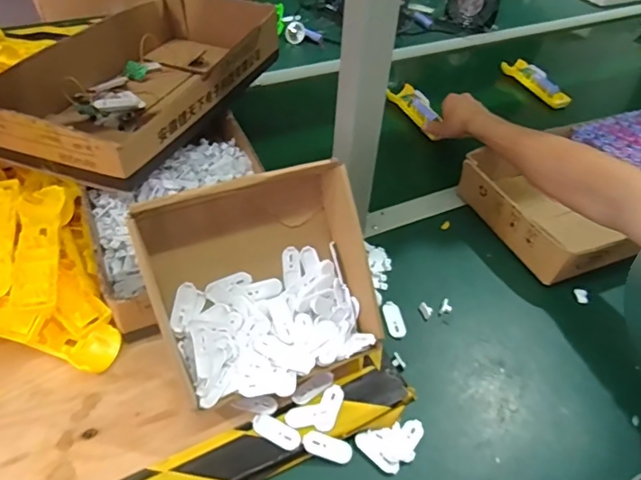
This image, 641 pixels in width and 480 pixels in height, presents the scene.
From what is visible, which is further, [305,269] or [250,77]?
[250,77]

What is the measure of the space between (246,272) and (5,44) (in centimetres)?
75.6

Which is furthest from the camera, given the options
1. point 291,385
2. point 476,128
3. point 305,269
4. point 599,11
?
point 599,11

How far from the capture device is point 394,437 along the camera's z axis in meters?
0.512

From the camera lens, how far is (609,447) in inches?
21.05

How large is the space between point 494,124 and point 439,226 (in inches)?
6.54

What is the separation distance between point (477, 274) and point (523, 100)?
57.7 cm

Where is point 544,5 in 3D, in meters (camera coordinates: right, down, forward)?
(0.671, -0.701, 1.517)

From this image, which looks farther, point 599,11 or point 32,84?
point 599,11

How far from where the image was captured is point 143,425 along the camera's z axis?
49.5 centimetres

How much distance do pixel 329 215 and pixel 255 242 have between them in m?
0.086

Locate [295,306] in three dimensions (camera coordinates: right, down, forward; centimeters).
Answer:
(-2.7, 7.1, 54.5)

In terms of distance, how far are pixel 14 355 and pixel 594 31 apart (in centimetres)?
166.1

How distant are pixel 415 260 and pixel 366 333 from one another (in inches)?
7.26

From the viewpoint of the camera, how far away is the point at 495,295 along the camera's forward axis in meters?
0.649

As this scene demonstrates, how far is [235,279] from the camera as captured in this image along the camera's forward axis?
0.535 m

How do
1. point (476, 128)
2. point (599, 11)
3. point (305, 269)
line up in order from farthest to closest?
point (599, 11), point (476, 128), point (305, 269)

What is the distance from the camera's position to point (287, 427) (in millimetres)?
500

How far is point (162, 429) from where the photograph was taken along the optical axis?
493 millimetres

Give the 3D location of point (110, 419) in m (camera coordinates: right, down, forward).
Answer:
(-0.206, 0.176, 0.498)

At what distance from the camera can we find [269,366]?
19.96 inches

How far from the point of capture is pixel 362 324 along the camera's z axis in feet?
1.800

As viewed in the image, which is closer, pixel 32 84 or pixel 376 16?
pixel 376 16
